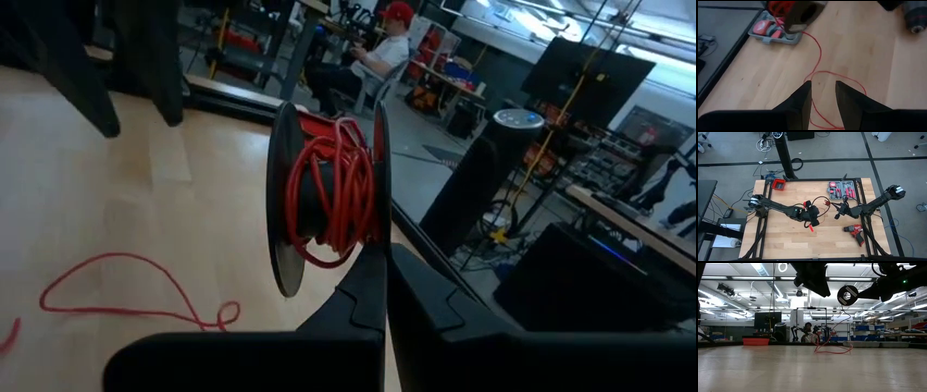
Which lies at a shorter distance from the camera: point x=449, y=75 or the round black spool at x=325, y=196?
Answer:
the round black spool at x=325, y=196
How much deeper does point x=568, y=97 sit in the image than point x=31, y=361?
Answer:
201.3 centimeters
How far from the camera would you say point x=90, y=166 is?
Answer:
36.5 centimeters
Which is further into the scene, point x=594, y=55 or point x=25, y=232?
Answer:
point x=594, y=55
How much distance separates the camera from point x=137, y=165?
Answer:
40.2 centimeters
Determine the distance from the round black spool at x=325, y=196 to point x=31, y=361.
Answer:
22.2 centimeters
